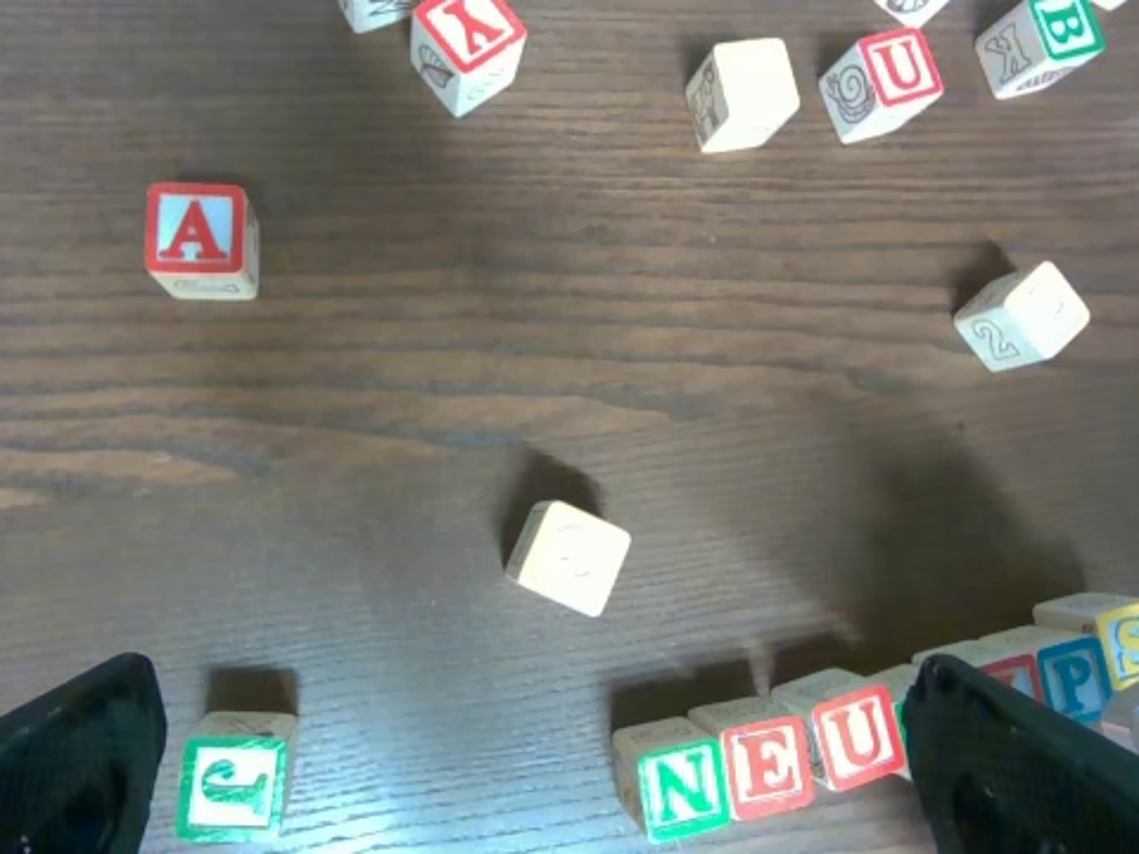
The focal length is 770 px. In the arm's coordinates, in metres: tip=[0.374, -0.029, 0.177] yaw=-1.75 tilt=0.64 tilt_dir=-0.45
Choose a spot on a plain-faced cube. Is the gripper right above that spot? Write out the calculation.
Plain-faced cube: pixel (1026, 316)
Where the gripper would land: (423, 600)
Gap right in the image ≈ 0.227 m
Gap up in the image ≈ 0.109 m
Image right, in the arm's axes = (cos(yaw), sin(yaw)) = (cos(-1.75), sin(-1.75)) = (-0.178, -0.984)
Image up, in the arm's axes = (-sin(yaw), cos(yaw)) = (0.984, -0.178)
Move = gap right · image right + gap up · image up = 0.227 · (-0.178, -0.984) + 0.109 · (0.984, -0.178) = (0.067, -0.243) m
Target = tip + move = (0.374, -0.029) + (0.067, -0.243) = (0.441, -0.272) m
Length of the move = √(0.067² + (-0.243)²) = 0.252 m
Lined up (within 0.02 m)? 0.252 ≥ 0.02, so no
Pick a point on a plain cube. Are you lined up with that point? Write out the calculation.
Plain cube: pixel (741, 91)
Where the gripper would land: (423, 600)
Gap right in the image ≈ 0.110 m
Gap up in the image ≈ 0.189 m
Image right, in the arm's axes = (cos(yaw), sin(yaw)) = (cos(-1.75), sin(-1.75)) = (-0.178, -0.984)
Image up, in the arm's axes = (-sin(yaw), cos(yaw)) = (0.984, -0.178)
Move = gap right · image right + gap up · image up = 0.110 · (-0.178, -0.984) + 0.189 · (0.984, -0.178) = (0.166, -0.142) m
Target = tip + move = (0.374, -0.029) + (0.166, -0.142) = (0.540, -0.171) m
Length of the move = √(0.166² + (-0.142)²) = 0.218 m
Lined up (within 0.02 m)? 0.218 ≥ 0.02, so no
